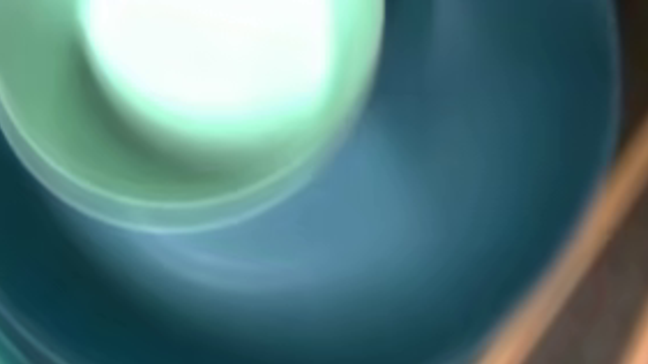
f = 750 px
**What's the range from the camera to pixel (x=545, y=49)?**
Approximately 22.7 centimeters

**What's the range from the camera to pixel (x=340, y=19)?**
Approximately 23.2 centimeters

**What's the range from the camera to pixel (x=58, y=213)?**
Approximately 25.1 centimeters

**What's the range from the camera to pixel (x=487, y=273)?**
Approximately 22.6 centimeters

**What's the range from the camera to pixel (x=455, y=167)?**
Approximately 24.7 centimeters

**What's the range from the camera to pixel (x=121, y=77)?**
Approximately 25.6 centimeters

**Please report the distance between the lens and pixel (x=520, y=31).**
Approximately 23.2 centimeters

